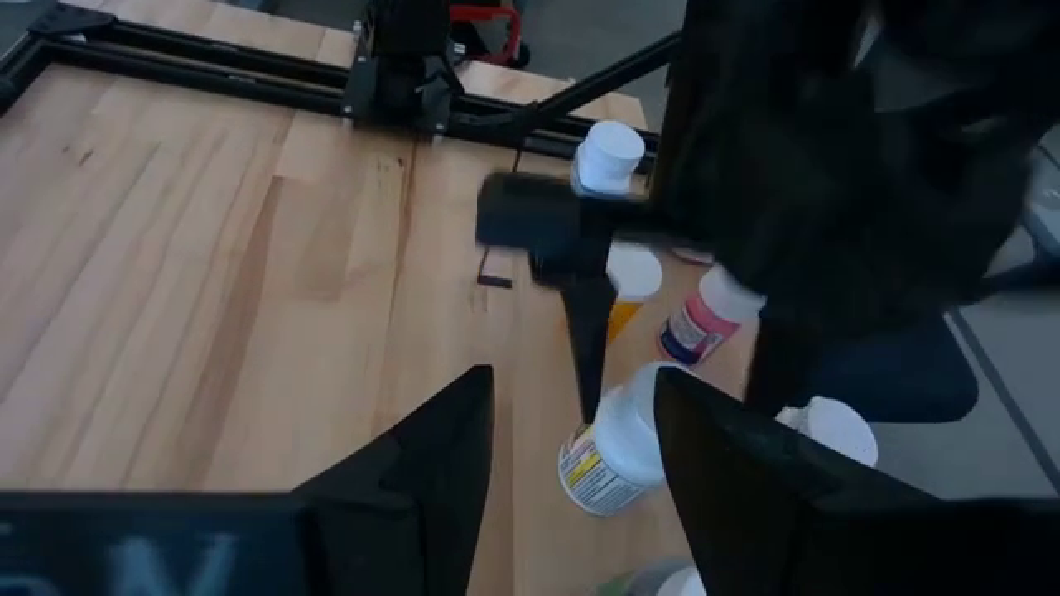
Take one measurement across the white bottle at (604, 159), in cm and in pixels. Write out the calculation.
Physical span ≈ 4.3 cm
Edges: (577, 149), (632, 171)
Apparent span = √((632 - 577)² + (171 - 149)²) = 59 px
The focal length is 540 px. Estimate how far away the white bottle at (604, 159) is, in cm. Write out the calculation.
Depth = focal length × physical span / apparent span = 540 × 4.3 / 59 = 39.4 cm
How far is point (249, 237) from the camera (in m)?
0.52
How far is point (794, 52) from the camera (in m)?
0.16
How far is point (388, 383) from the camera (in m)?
0.47
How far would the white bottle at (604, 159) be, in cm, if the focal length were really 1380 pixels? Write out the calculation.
Depth = focal length × physical span / apparent span = 1380 × 4.3 / 59 = 100.6 cm
